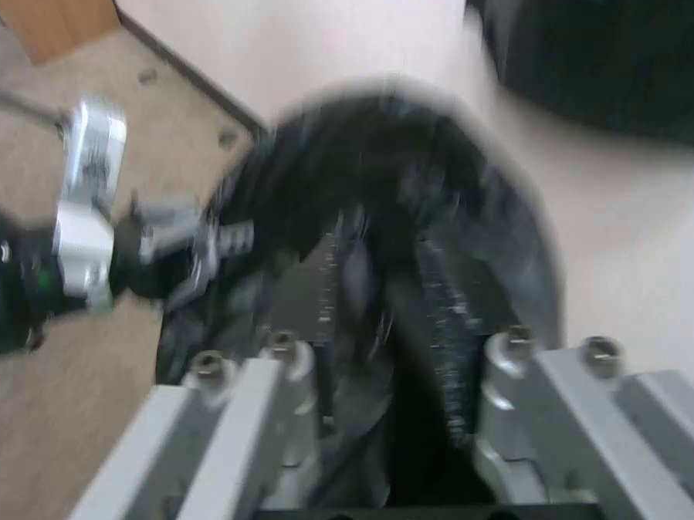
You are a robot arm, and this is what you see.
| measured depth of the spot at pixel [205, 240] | 28.5 centimetres |
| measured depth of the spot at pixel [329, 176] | 28.1 centimetres |
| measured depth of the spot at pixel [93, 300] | 27.1 centimetres |
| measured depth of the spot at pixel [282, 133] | 28.6 centimetres |
